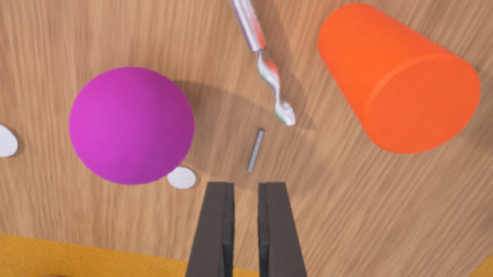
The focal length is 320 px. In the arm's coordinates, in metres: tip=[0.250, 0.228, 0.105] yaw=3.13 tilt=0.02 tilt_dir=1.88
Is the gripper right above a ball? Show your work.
Ball: at (131, 125)
Where the gripper would land: (245, 83)
Offset right in the picture ≈ -0.046 m
Offset up in the picture ≈ 0.003 m
Picture right, in the arm's axes = (cos(yaw), sin(yaw)) = (cos(3.13), sin(3.13)) = (-1.000, 0.012)
Picture up, in the arm's axes = (-sin(yaw), cos(yaw)) = (-0.012, -1.000)
Move = offset right · picture right + offset up · picture up = -0.046 · (-1.000, 0.012) + 0.003 · (-0.012, -1.000) = (0.046, -0.004) m
New position = tip + move = (0.250, 0.228) + (0.046, -0.004) = (0.296, 0.224) m
Distance to move = √(0.046² + (-0.004)²) = 0.046 m
Lined up (within 0.02 m)? 0.046 ≥ 0.02, so no
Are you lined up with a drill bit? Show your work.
Drill bit: at (263, 58)
Where the gripper would land: (245, 83)
Offset right in the picture ≈ 0.009 m
Offset up in the picture ≈ 0.016 m
Picture right, in the arm's axes = (cos(yaw), sin(yaw)) = (cos(3.13), sin(3.13)) = (-1.000, 0.012)
Picture up, in the arm's axes = (-sin(yaw), cos(yaw)) = (-0.012, -1.000)
Move = offset right · picture right + offset up · picture up = 0.009 · (-1.000, 0.012) + 0.016 · (-0.012, -1.000) = (-0.009, -0.016) m
New position = tip + move = (0.250, 0.228) + (-0.009, -0.016) = (0.241, 0.212) m
Distance to move = √((-0.009)² + (-0.016)²) = 0.018 m
Lined up (within 0.02 m)? 0.018 < 0.02, so yes
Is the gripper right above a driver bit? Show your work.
Driver bit: at (255, 149)
Where the gripper would land: (245, 83)
Offset right in the picture ≈ 0.006 m
Offset up in the picture ≈ -0.042 m
Picture right, in the arm's axes = (cos(yaw), sin(yaw)) = (cos(3.13), sin(3.13)) = (-1.000, 0.012)
Picture up, in the arm's axes = (-sin(yaw), cos(yaw)) = (-0.012, -1.000)
Move = offset right · picture right + offset up · picture up = 0.006 · (-1.000, 0.012) + (-0.042) · (-0.012, -1.000) = (-0.005, 0.042) m
New position = tip + move = (0.250, 0.228) + (-0.005, 0.042) = (0.245, 0.270) m
Distance to move = √((-0.005)² + 0.042²) = 0.042 m
Lined up (within 0.02 m)? 0.042 ≥ 0.02, so no
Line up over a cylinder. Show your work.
Cylinder: at (397, 79)
Where the gripper would land: (245, 83)
Offset right in the picture ≈ 0.044 m
Offset up in the picture ≈ 0.034 m
Picture right, in the arm's axes = (cos(yaw), sin(yaw)) = (cos(3.13), sin(3.13)) = (-1.000, 0.012)
Picture up, in the arm's axes = (-sin(yaw), cos(yaw)) = (-0.012, -1.000)
Move = offset right · picture right + offset up · picture up = 0.044 · (-1.000, 0.012) + 0.034 · (-0.012, -1.000) = (-0.044, -0.033) m
New position = tip + move = (0.250, 0.228) + (-0.044, -0.033) = (0.206, 0.195) m
Distance to move = √((-0.044)² + (-0.033)²) = 0.055 m
Lined up to begin with (within 0.02 m)? 0.055 ≥ 0.02, so no
